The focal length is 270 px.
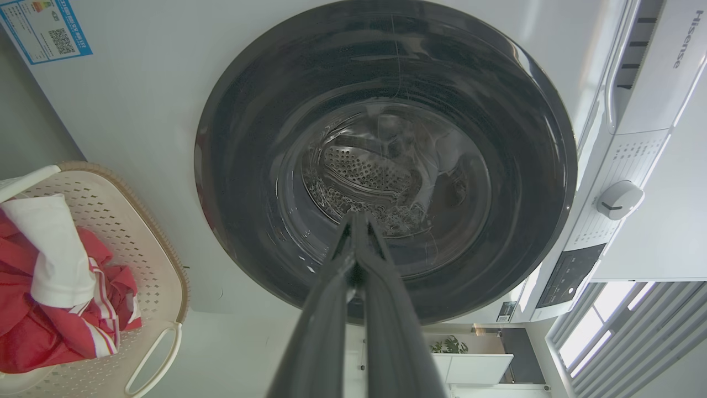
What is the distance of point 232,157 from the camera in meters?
0.344

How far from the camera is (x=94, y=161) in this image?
0.395m

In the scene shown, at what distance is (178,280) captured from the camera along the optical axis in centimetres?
42.7

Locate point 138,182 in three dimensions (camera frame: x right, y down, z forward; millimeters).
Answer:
(-335, -43, 408)

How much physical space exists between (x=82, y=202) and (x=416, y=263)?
0.501 m

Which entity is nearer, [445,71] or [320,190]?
[445,71]

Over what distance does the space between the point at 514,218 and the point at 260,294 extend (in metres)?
0.459

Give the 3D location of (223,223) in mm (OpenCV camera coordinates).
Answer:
(-189, 20, 390)

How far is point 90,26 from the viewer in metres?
0.296

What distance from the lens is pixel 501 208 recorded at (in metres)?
0.352

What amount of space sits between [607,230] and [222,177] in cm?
60.7

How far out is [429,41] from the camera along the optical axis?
0.265 meters

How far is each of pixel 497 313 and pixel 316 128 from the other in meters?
0.487

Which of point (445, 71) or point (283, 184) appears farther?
point (283, 184)

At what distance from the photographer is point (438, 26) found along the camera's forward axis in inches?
10.26

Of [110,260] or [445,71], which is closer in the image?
[445,71]

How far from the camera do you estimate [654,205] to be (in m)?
0.409

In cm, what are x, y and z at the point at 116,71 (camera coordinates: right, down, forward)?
(-29.8, -17.4, 32.2)

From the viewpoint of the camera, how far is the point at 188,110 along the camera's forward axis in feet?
1.118

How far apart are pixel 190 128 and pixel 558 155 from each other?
1.495 ft

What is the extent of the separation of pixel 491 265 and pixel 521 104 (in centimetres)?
22.7
